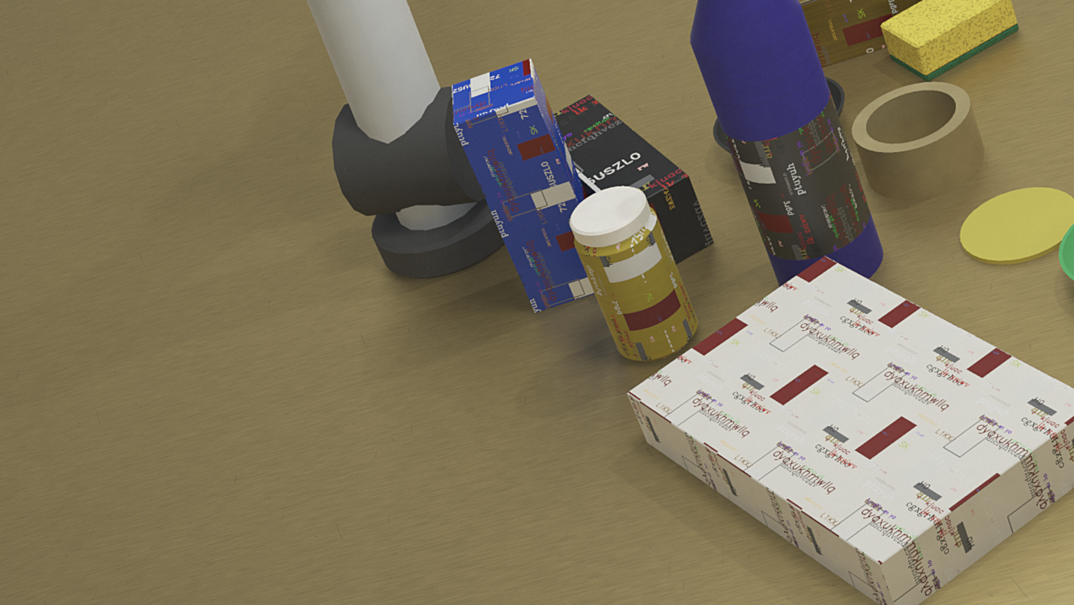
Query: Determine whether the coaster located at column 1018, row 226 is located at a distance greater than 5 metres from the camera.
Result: no
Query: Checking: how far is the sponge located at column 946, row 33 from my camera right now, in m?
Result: 2.19
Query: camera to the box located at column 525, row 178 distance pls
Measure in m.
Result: 2.06
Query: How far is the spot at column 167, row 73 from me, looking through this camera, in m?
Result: 2.77
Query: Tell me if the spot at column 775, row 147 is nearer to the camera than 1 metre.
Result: no
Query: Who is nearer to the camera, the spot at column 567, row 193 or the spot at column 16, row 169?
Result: spot at column 567, row 193
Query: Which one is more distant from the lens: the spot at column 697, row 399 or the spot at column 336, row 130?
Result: spot at column 336, row 130
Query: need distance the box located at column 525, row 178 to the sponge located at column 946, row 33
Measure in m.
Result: 0.41
